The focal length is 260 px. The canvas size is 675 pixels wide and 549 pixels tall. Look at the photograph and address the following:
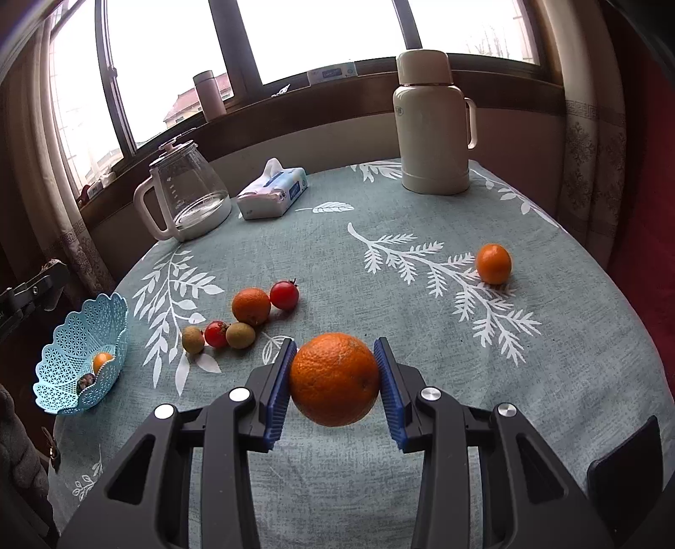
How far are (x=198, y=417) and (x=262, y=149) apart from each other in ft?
2.332

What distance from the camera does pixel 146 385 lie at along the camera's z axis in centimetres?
21.4

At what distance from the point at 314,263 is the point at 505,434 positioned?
27.7 centimetres

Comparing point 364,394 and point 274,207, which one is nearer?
point 364,394

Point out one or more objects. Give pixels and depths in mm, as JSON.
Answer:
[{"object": "orange", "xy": [335, 379], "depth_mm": 89}]

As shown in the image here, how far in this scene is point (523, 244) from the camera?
0.250 metres

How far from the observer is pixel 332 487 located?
0.405 ft

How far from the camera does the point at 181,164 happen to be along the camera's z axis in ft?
1.351

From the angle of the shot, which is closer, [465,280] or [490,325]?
[490,325]

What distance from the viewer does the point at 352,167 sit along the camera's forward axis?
538 millimetres

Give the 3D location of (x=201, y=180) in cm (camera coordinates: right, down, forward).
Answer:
(-27.4, -20.0, 45.5)

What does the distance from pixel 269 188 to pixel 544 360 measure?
45.5cm

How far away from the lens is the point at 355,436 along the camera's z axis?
0.502ft

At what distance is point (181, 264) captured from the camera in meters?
0.393

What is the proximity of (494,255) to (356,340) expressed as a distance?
0.184 m

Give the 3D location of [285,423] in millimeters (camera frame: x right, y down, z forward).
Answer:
(-37, 108, 171)

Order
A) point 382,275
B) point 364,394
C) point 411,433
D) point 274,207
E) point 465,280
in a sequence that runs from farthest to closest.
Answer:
point 274,207, point 382,275, point 465,280, point 364,394, point 411,433

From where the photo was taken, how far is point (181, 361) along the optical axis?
0.768 feet
